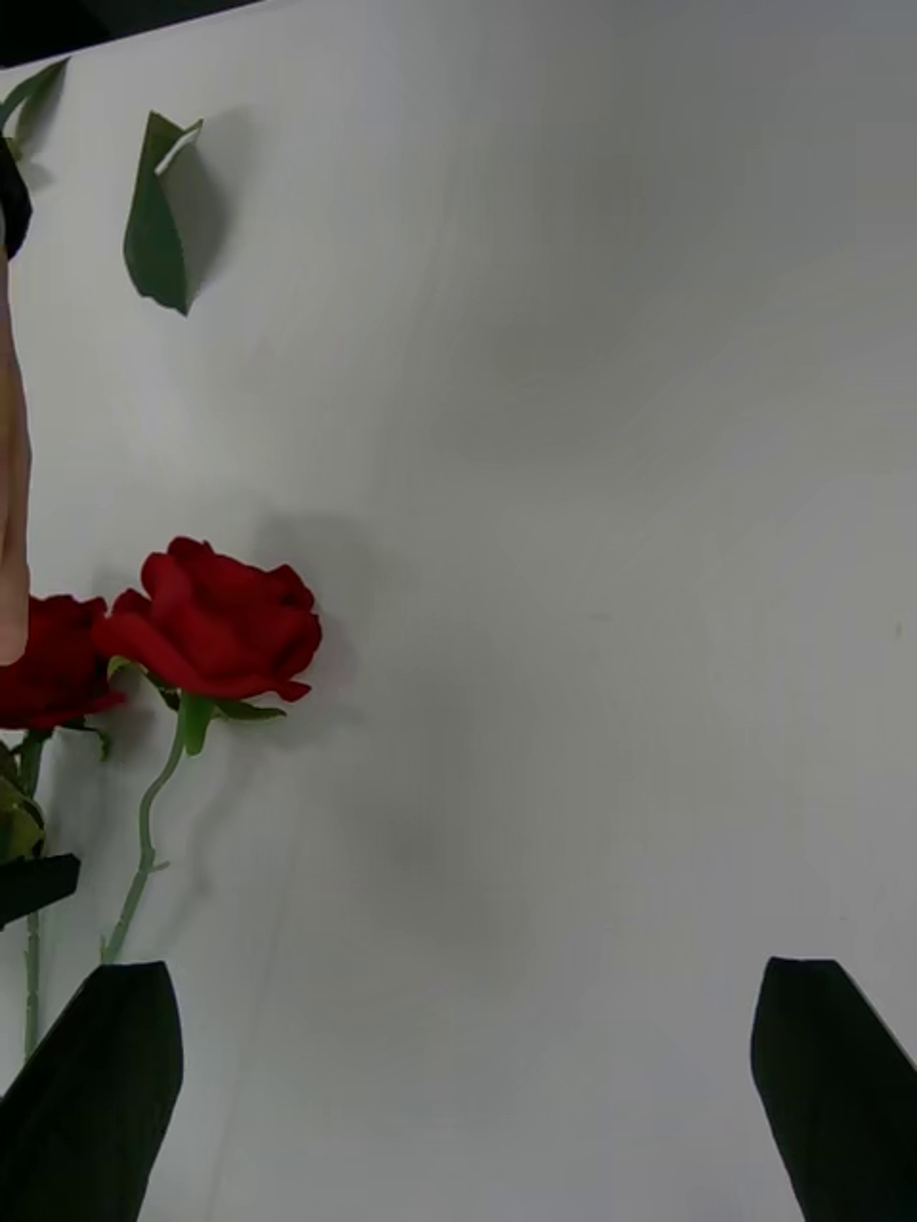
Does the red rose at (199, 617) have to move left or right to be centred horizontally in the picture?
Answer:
right
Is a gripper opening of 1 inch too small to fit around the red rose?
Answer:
yes
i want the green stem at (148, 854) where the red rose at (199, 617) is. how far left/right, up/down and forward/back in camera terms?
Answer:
right: 1.9 inches; up: 4.6 inches; back: 2.7 inches
